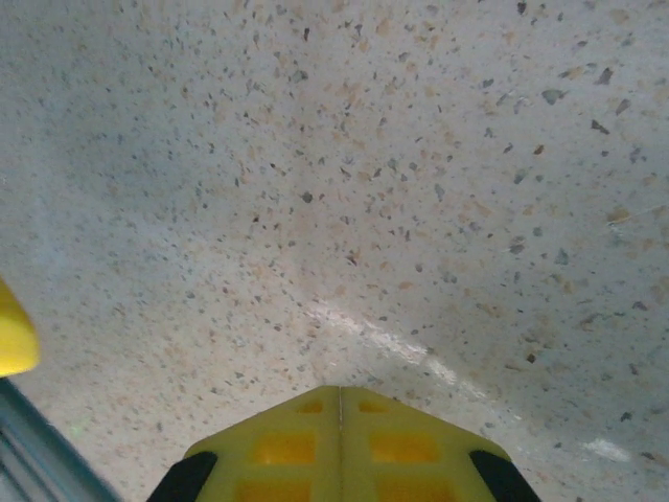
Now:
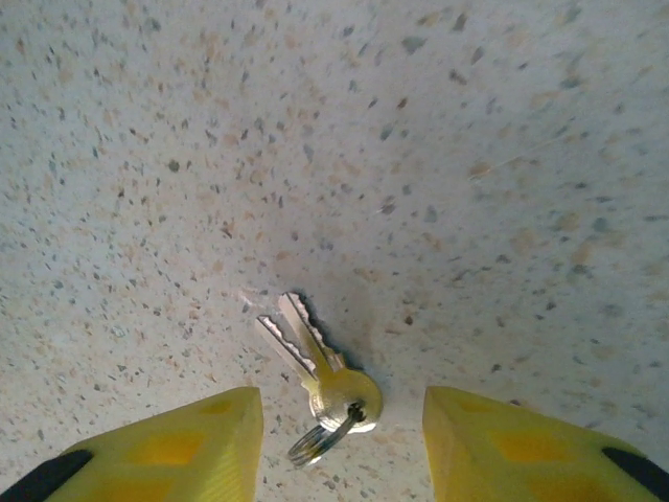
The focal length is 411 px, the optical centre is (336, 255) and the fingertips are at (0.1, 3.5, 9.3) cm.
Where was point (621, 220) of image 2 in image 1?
out of view
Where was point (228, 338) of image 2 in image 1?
[343, 358]
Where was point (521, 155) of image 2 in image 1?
[665, 204]
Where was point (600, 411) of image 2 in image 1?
out of view
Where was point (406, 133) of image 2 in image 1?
[540, 178]
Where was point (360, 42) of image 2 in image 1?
[498, 93]
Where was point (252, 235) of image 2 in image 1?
[376, 264]
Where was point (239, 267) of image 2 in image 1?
[361, 292]
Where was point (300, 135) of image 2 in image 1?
[432, 175]
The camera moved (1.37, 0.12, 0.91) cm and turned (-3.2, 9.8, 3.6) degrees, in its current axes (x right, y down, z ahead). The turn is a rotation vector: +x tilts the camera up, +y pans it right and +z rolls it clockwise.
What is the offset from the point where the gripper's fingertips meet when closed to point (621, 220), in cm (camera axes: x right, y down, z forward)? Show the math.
Match in image 1: out of view, so can't triangulate
Estimated depth ≈ 7.8 cm
Right of the camera = (x - centre x) · depth / focal length = (621 - 336) · 7.8 / 411 = 5.4 cm
Down from the camera = (y - centre y) · depth / focal length = (220 - 255) · 7.8 / 411 = -0.7 cm
Offset = (right, down, depth) - fingertips = (5.4, -0.7, 7.8) - (0.1, 3.5, 9.3) = (5.3, -4.2, -1.5) cm
Is that point where the fingertips would close? no
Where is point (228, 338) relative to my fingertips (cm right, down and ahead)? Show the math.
Match in image 1: (343, 358)
Lens distortion: small
Without the rotation = (343, 358) rotated by (3.2, -9.8, -3.6) degrees = (278, 336)
Shift in x = 278 - 228 = 50 px
Pixels from centre = 278 - 336 = -58 px
Depth = (focal length · move right - pixels from centre · move ahead) / shift = (411 · 1.37 - (-58) · 0.91) / 50 = (563.07 - (-52.78)) / 50 = 615.85 / 50 = 12.3 cm
Right of the camera = (x - centre x) · depth / focal length = (228 - 336) · 12.3 / 411 = -3.2 cm
Down from the camera = (y - centre y) · depth / focal length = (338 - 255) · 12.3 / 411 = 2.5 cm
Offset = (right, down, depth) - fingertips = (-3.2, 2.5, 12.3) - (0.1, 3.5, 9.3) = (-3.3, -1.0, 3.0) cm
Is that point where the fingertips would close? no
